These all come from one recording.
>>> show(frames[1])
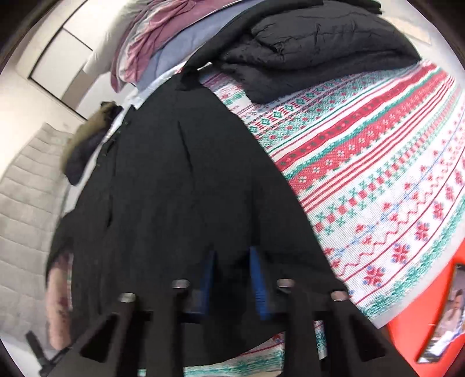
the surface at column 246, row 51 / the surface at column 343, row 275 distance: 32.3 centimeters
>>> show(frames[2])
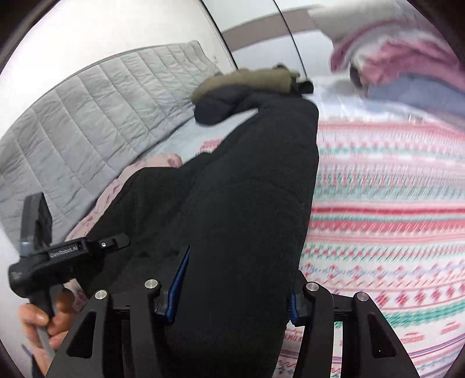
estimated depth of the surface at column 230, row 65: 157.2 centimeters
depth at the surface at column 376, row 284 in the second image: 14.6 centimeters
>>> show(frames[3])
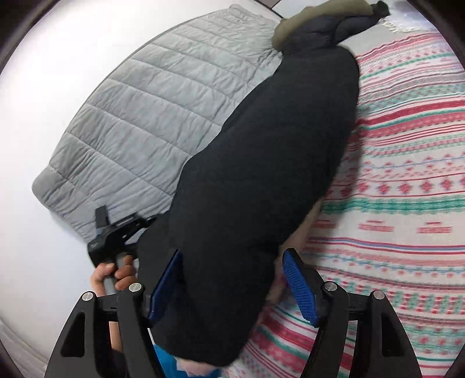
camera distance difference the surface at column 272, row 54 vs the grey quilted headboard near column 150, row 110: 18.6 centimeters
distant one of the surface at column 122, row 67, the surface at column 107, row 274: the surface at column 122, row 67
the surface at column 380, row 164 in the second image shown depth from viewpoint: 25.4 centimeters
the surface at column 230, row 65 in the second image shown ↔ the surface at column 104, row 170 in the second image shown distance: 176.9 centimeters
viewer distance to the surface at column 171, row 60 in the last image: 56.8 centimeters
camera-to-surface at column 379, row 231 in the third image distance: 13.4 centimeters
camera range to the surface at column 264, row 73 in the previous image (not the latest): 61.9 centimeters
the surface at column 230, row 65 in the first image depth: 26.4 centimeters
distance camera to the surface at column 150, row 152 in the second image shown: 78.4 centimeters
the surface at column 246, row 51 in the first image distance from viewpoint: 21.0 centimeters
